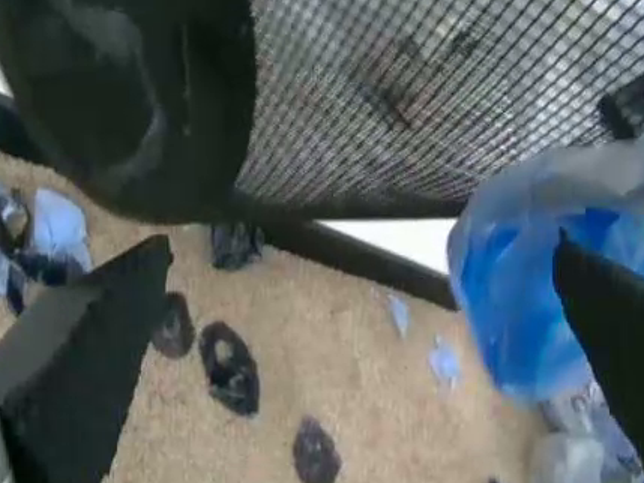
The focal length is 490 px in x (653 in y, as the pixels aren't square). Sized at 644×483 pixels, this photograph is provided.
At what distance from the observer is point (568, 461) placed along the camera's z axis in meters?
0.746

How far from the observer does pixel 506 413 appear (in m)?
0.806

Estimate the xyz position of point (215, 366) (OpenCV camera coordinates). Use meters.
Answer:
(-0.110, 0.099, 0.506)

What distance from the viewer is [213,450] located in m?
0.464

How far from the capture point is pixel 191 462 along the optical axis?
0.445 meters

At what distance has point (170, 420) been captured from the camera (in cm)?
45.0

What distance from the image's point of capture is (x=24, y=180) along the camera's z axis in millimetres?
458

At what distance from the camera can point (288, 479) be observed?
501mm

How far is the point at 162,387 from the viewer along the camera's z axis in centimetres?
46.0

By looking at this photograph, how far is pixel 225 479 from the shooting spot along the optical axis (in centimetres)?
45.9

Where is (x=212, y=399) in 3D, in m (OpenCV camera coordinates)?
(-0.110, 0.120, 0.488)

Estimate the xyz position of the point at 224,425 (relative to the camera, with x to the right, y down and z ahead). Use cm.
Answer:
(-9.7, 13.8, 48.2)
